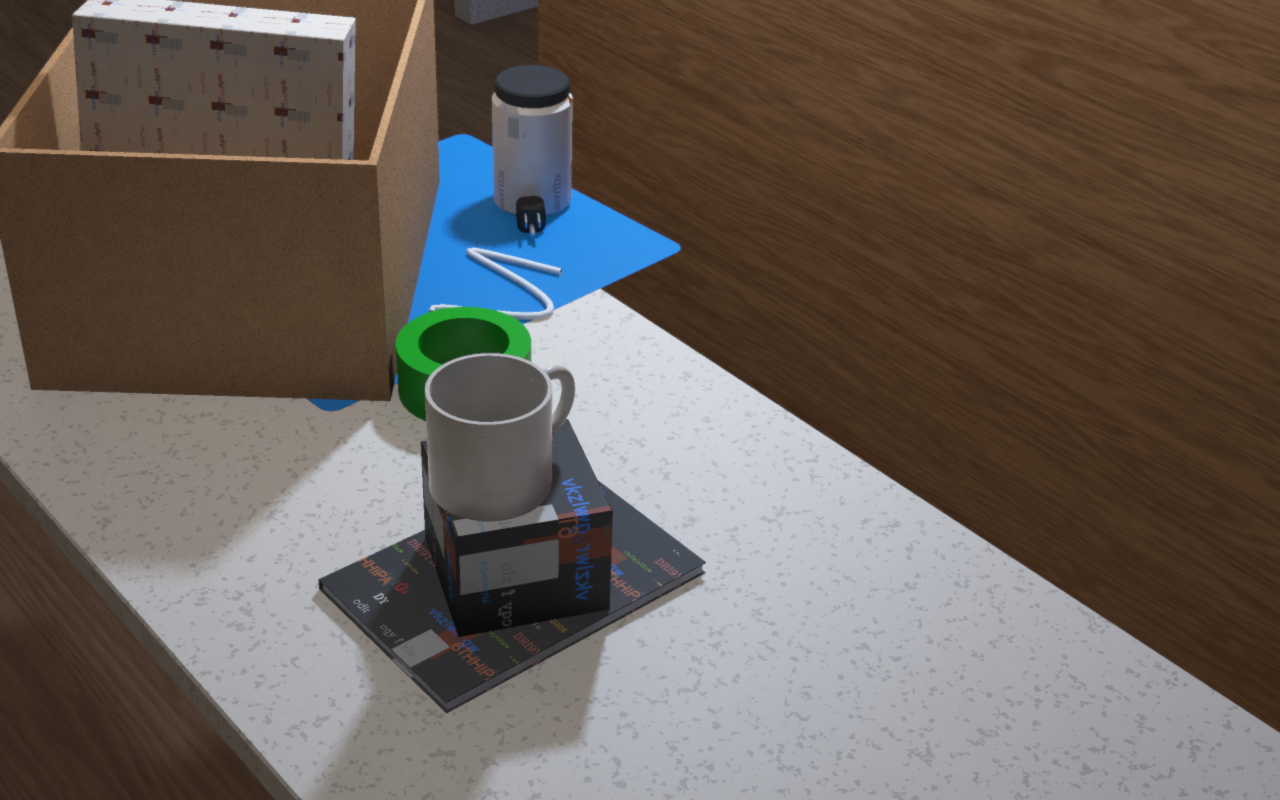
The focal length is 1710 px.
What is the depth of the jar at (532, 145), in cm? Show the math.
Actual span ≈ 12.6 cm
Edges: (532, 65), (532, 195)
Apparent span = 195 - 65 = 130 px
Depth = focal length · actual span / apparent span = 1710 · 12.6 / 130 = 165.7 cm
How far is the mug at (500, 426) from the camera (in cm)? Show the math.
Actual span ≈ 11.5 cm
Edges: (500, 354), (500, 520)
Apparent span = 520 - 354 = 166 px
Depth = focal length · actual span / apparent span = 1710 · 11.5 / 166 = 118.5 cm
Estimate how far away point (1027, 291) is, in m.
1.645
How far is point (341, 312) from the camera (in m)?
1.381
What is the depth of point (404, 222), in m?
1.484
